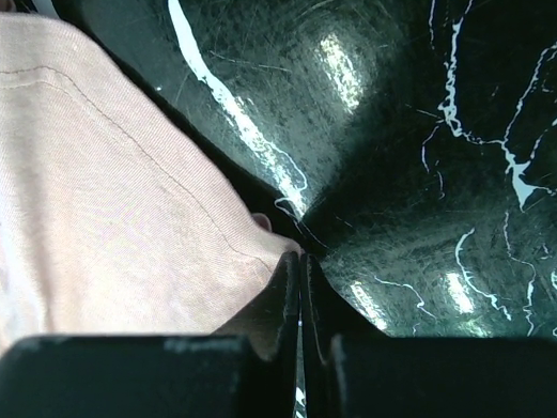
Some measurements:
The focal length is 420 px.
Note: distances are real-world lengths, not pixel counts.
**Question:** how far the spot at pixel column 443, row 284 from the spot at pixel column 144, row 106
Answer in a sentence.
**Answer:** The real-world distance between the spot at pixel column 443, row 284 and the spot at pixel column 144, row 106 is approximately 11.2 centimeters.

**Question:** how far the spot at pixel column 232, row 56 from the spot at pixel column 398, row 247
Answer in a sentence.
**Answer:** The real-world distance between the spot at pixel column 232, row 56 and the spot at pixel column 398, row 247 is approximately 7.6 centimeters.

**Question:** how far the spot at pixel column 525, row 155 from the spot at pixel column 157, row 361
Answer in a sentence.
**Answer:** The real-world distance between the spot at pixel column 525, row 155 and the spot at pixel column 157, row 361 is approximately 9.8 centimeters.

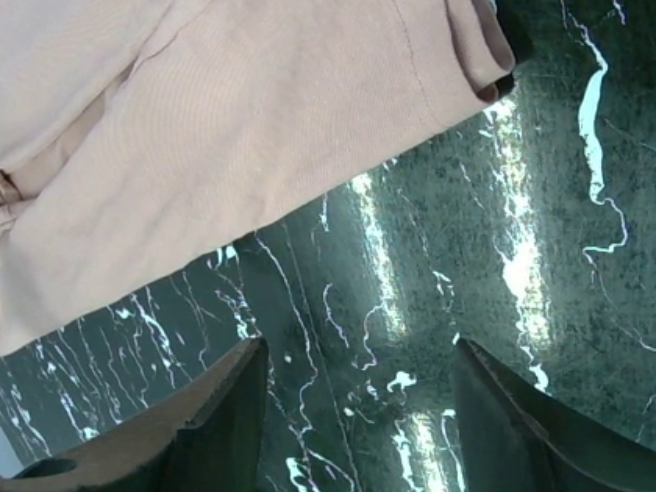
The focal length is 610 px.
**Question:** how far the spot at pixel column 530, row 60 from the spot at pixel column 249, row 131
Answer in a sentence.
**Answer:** The real-world distance between the spot at pixel column 530, row 60 and the spot at pixel column 249, row 131 is approximately 13.6 centimeters.

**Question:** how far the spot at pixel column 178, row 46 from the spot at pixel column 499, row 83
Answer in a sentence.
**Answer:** The real-world distance between the spot at pixel column 178, row 46 and the spot at pixel column 499, row 83 is approximately 15.2 centimeters.

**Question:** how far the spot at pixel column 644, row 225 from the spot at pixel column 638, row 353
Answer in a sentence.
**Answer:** The real-world distance between the spot at pixel column 644, row 225 and the spot at pixel column 638, row 353 is approximately 5.6 centimeters.

